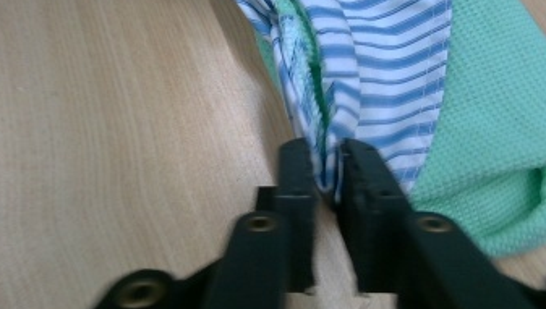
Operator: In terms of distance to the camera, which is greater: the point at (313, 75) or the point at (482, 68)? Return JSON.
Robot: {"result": "point at (482, 68)"}
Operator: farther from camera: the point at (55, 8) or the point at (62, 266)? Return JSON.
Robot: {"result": "point at (55, 8)"}
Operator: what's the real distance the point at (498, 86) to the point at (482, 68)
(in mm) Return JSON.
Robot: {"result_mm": 10}
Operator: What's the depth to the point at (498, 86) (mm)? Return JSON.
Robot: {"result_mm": 141}
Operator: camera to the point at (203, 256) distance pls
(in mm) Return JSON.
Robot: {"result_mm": 119}
